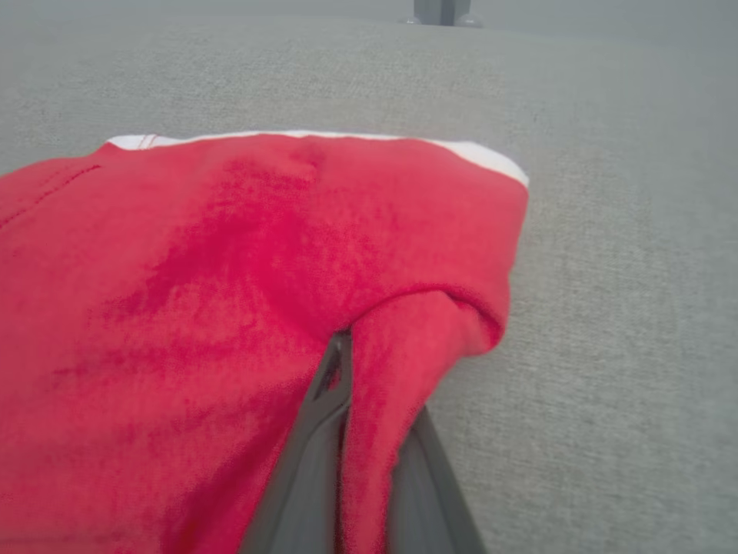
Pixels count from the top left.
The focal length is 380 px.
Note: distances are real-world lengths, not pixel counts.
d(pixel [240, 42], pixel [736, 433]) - 0.301 metres
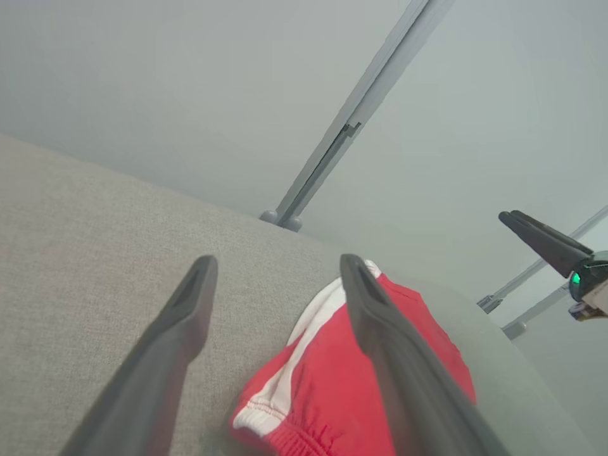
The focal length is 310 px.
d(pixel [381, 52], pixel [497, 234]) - 0.700 metres
